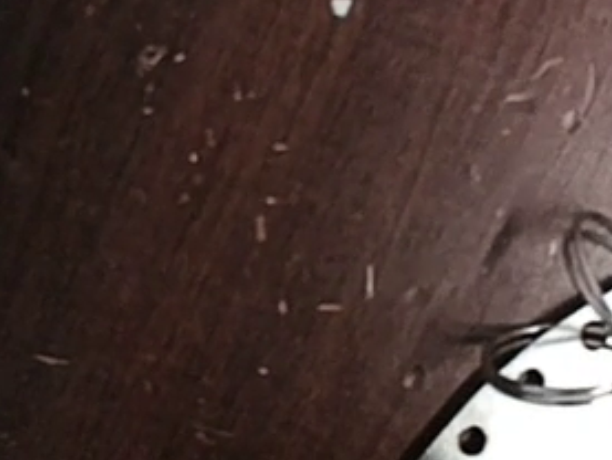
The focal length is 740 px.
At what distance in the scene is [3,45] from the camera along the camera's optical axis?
0.333ft

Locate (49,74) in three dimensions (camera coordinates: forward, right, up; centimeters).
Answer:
(10.2, -3.7, 2.2)

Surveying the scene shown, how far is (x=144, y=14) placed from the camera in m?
0.101

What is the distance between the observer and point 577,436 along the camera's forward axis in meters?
0.102

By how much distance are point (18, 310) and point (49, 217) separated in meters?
0.015

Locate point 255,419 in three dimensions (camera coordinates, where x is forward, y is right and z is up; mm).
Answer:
(103, -7, -27)

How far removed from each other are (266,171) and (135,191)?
1.9 centimetres

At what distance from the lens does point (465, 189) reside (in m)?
0.102

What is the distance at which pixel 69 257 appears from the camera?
0.102 metres

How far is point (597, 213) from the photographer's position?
10.2 cm

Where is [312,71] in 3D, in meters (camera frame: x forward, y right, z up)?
(0.102, 0.001, 0.022)

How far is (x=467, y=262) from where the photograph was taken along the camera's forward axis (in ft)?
0.337

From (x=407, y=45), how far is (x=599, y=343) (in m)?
0.051

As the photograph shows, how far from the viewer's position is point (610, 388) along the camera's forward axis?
0.102 metres

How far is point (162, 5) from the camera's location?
0.101 m

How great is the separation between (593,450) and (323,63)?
0.227 ft

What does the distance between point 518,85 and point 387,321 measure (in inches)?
1.51
